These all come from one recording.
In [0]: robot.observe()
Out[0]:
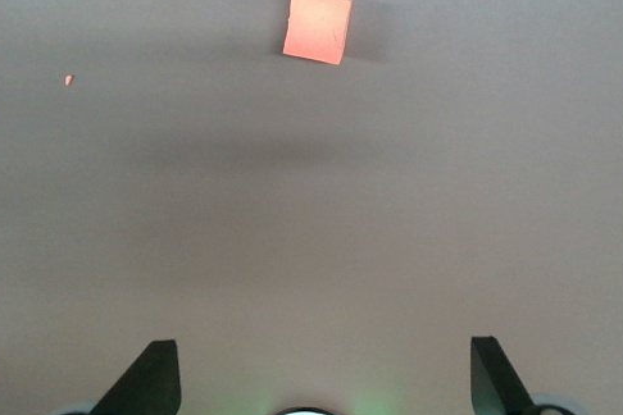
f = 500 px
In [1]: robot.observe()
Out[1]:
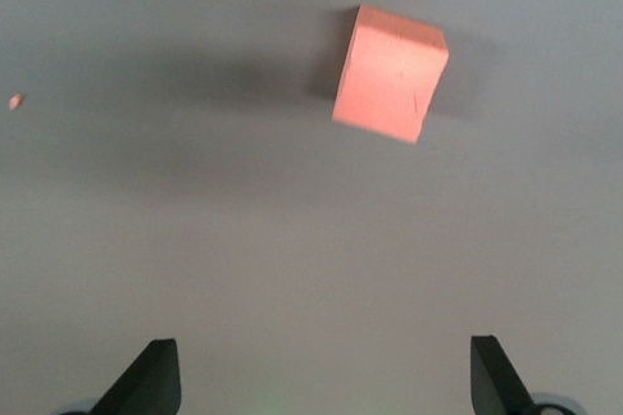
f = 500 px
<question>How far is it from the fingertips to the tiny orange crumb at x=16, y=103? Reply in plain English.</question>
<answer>Something like 371 mm.</answer>
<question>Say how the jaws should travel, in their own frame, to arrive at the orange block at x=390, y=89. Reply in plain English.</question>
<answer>32 mm right, 89 mm up and 159 mm forward to reach the orange block at x=390, y=89.</answer>
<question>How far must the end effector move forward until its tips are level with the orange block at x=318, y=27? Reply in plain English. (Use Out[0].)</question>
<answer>Roughly 338 mm ahead of the tips.</answer>
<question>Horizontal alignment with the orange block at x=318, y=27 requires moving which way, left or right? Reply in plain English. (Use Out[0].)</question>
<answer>My answer: left.</answer>
